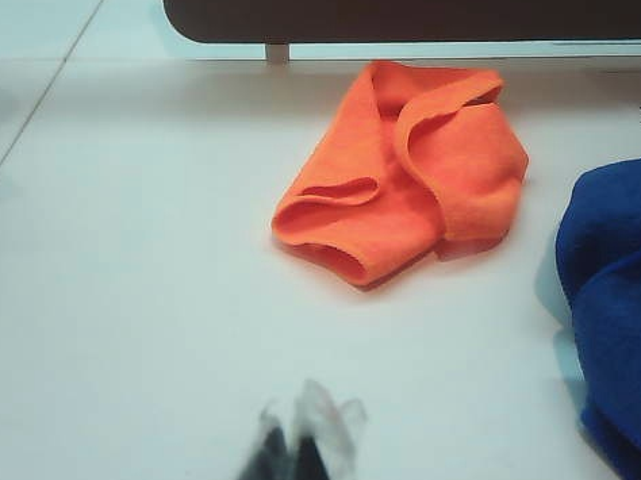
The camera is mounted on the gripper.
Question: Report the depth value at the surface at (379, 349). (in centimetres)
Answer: 31.3 cm

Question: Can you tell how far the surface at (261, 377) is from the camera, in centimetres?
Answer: 29.9 cm

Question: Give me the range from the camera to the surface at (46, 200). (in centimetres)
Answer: 41.5 cm

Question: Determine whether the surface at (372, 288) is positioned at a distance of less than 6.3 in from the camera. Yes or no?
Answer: no

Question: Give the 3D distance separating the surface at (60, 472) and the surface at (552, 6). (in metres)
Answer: 0.572 m

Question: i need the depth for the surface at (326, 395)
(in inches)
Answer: 11.4 in

